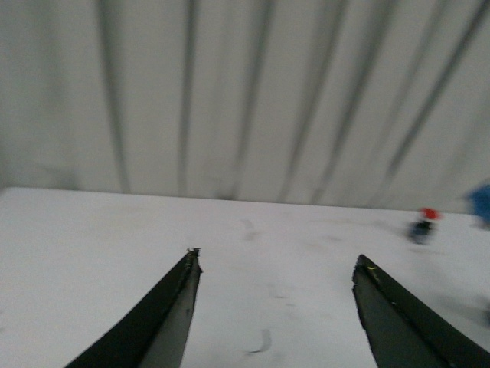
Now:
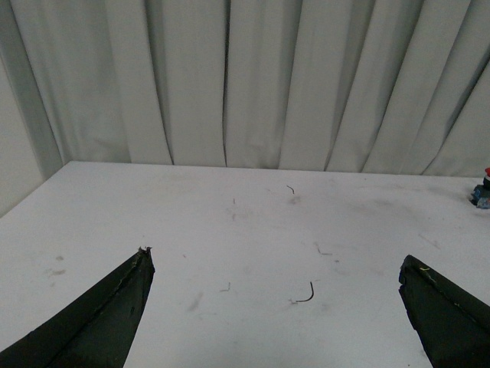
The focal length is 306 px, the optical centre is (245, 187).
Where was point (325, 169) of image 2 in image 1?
[280, 201]
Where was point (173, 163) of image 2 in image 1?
[127, 192]
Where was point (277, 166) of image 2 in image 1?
[235, 197]
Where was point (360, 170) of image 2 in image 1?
[314, 203]
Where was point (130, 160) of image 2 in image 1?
[80, 187]
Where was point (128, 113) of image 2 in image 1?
[79, 141]
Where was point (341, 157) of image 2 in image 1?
[296, 191]
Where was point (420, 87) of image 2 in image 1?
[370, 134]
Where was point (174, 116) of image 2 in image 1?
[131, 146]
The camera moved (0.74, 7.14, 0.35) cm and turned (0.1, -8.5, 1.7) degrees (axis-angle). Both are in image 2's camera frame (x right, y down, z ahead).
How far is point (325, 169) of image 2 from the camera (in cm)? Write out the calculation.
In image 1: (280, 201)
Lens distortion: small
With the camera's turn undone = (280, 201) rotated by (-0.1, 8.5, -1.7) degrees = (328, 200)
Shift in y = 200 − 169 = 31 px
Pixels from centre = 200 − 187 = 13 px
Depth = (focal length × move down − pixels from centre × move ahead) / shift = (306 × 7.14 − 13 × 0.35) / 31 = (2184.84 − 4.55) / 31 = 2180.29 / 31 = 70.3 cm
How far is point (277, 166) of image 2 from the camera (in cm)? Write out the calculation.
In image 1: (235, 197)
Lens distortion: small
With the camera's turn undone = (235, 197) rotated by (-0.1, 8.5, -1.7) degrees = (281, 197)
Shift in y = 197 − 166 = 31 px
Pixels from centre = 197 − 187 = 10 px
Depth = (focal length × move down − pixels from centre × move ahead) / shift = (306 × 7.14 − 10 × 0.35) / 31 = (2184.84 − 3.5) / 31 = 2181.34 / 31 = 70.4 cm
